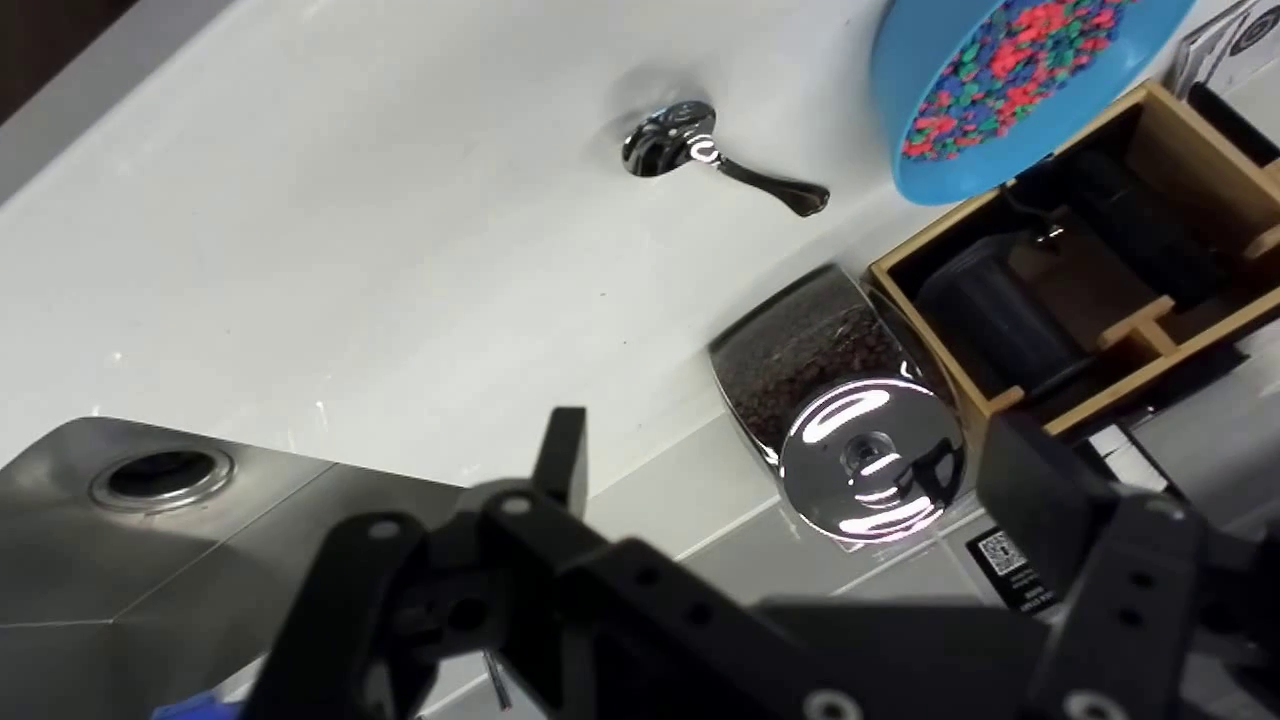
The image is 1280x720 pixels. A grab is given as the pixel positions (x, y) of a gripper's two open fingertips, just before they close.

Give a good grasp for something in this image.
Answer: [[723, 188], [756, 149]]

